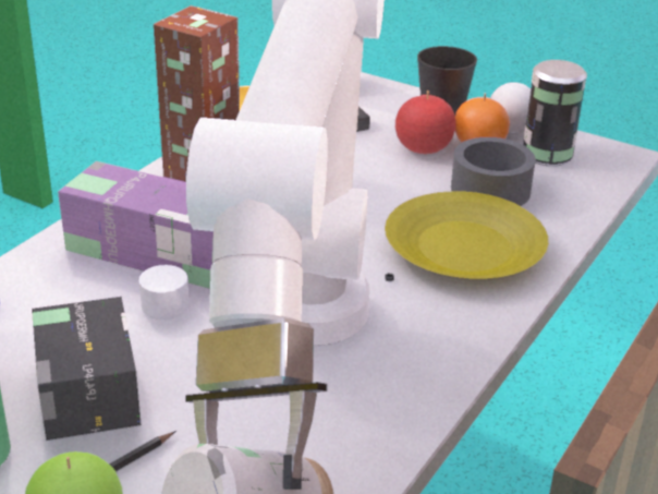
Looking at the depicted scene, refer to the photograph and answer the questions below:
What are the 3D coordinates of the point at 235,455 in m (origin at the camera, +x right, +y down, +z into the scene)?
(-0.065, 0.145, 0.755)

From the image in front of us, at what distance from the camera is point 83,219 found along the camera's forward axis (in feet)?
3.830

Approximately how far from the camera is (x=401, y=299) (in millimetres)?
1141

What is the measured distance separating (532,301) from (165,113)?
1.595ft

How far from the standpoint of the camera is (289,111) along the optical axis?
0.860m

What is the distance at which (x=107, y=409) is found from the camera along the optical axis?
947 mm

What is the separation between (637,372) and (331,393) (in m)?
0.507

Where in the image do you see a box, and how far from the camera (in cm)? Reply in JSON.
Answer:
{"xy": [85, 368], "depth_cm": 93.4}

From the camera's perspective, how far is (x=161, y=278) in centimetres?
110.1

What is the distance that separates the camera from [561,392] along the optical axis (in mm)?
2013

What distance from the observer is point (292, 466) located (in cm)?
76.6

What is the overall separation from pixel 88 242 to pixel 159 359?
7.93 inches

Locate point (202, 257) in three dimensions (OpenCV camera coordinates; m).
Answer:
(-0.132, 0.011, 1.129)

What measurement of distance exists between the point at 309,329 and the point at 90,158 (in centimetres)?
202.7

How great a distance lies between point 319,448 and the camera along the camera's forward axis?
0.950 m
